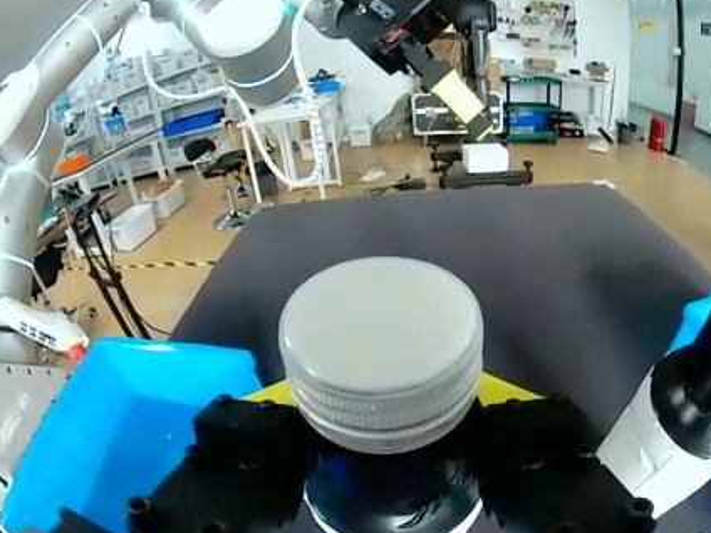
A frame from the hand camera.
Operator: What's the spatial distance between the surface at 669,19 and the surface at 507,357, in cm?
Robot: 460 cm.
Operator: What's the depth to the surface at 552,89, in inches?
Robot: 128 in.
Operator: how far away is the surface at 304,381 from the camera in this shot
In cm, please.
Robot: 7 cm.
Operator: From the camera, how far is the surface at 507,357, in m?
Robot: 0.29 m.
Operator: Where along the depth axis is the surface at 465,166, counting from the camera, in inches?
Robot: 91 in.
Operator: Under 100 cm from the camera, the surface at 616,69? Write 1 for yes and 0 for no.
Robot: 0
